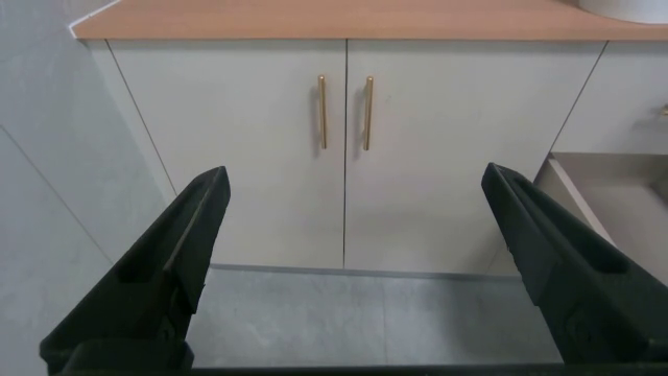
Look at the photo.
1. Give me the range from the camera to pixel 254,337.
Roughly 1.022 m.
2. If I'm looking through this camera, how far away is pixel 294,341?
1.015 m from the camera.
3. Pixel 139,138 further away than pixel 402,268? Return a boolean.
false
